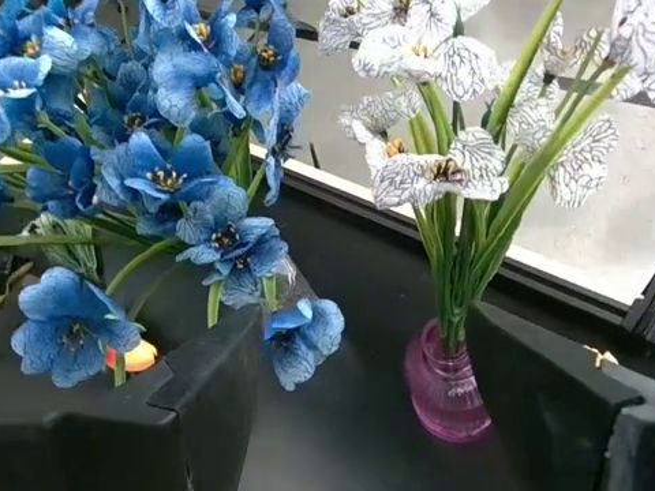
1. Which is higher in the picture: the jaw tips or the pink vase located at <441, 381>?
the jaw tips
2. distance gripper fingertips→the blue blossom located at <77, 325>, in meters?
approx. 0.09 m
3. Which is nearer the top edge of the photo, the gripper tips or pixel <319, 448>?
the gripper tips
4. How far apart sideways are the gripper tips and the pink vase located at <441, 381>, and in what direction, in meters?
0.05 m to the right
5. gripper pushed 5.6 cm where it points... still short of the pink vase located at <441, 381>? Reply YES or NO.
YES
